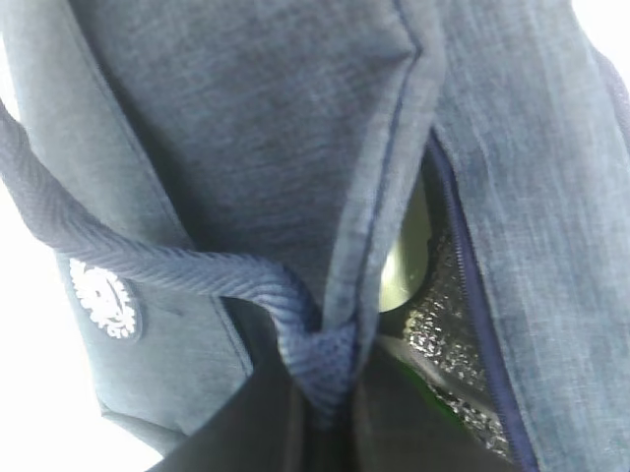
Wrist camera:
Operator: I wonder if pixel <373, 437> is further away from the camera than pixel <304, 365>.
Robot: No.
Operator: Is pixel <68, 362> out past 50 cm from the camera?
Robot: No.
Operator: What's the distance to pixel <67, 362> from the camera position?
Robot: Around 26 cm.
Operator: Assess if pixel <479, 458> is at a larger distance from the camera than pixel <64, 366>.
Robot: No.
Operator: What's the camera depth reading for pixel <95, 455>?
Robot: Around 27 cm.
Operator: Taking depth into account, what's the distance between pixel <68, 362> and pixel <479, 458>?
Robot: Around 25 cm.
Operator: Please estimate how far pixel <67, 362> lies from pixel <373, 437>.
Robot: Around 24 cm.
